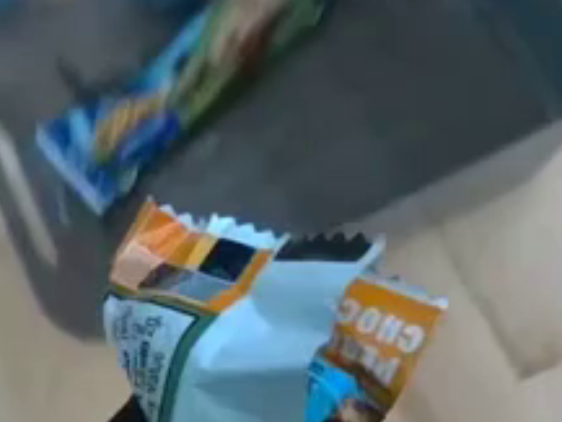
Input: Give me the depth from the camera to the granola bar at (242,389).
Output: around 8.0 cm
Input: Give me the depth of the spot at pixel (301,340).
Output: around 8.4 cm
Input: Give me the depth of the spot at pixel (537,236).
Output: around 32.2 cm
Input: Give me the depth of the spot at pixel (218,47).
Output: around 33.0 cm
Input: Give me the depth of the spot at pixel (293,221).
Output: around 33.5 cm
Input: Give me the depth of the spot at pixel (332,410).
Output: around 8.9 cm
